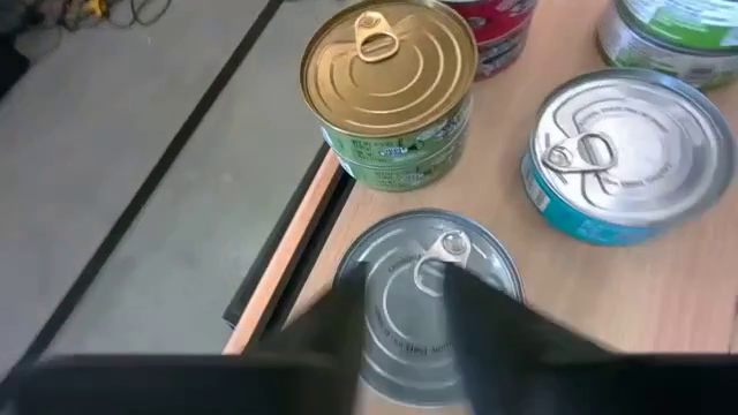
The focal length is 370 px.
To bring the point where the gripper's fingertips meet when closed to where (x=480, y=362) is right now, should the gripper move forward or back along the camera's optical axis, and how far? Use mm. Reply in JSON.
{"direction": "back", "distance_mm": 32}

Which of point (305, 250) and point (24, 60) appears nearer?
point (305, 250)

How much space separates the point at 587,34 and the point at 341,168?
185 millimetres

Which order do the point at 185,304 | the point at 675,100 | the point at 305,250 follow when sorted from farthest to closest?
the point at 185,304
the point at 305,250
the point at 675,100

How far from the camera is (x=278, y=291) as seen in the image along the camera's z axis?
0.224m

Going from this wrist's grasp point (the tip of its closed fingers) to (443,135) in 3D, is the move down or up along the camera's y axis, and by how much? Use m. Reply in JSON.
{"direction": "up", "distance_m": 0.057}

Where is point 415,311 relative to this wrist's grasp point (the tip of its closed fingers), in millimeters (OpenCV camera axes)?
(9, 25, 53)

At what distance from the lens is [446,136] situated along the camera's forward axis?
0.189m

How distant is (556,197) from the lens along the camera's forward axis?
17.3cm

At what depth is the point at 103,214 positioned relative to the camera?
138.5cm

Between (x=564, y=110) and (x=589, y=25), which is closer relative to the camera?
(x=564, y=110)

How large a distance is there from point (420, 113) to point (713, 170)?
0.434 feet

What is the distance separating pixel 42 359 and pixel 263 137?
3.395 feet

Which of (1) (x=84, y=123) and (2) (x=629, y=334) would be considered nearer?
(2) (x=629, y=334)

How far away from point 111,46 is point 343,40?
2.073 meters

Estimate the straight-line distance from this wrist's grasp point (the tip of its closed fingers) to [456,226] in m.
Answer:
0.073

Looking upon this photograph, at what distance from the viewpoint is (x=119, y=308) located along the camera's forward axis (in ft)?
4.043

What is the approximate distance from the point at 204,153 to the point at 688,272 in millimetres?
1471

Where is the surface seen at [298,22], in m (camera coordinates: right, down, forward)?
(-0.310, -0.790, 1.553)

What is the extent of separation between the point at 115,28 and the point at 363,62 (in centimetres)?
216.4

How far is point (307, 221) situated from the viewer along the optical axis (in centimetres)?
23.2

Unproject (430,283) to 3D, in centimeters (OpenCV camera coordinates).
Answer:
(2.6, 3.2, 16.6)

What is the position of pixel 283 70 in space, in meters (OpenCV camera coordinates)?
(-0.353, -0.556, 1.473)

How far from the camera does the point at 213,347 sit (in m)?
1.127

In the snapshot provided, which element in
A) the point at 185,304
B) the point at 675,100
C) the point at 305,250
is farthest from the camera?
the point at 185,304

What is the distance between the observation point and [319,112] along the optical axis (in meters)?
0.183

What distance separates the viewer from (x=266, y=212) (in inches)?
49.56
